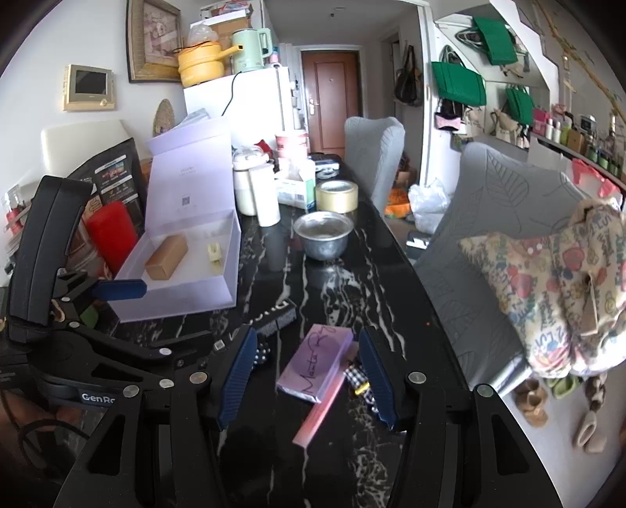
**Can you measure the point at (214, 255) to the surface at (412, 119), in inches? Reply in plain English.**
Straight-line distance, the point at (214, 255) to the surface at (412, 119): 90.4 in.

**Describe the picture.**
A robotic gripper reaches over a cluttered black marbled table with boxes, a metal bowl and containers, with grey chairs and a doorway beyond.

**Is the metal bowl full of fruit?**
No, it isn't.

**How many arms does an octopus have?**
An octopus has eight arms.

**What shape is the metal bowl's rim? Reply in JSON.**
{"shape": "round"}

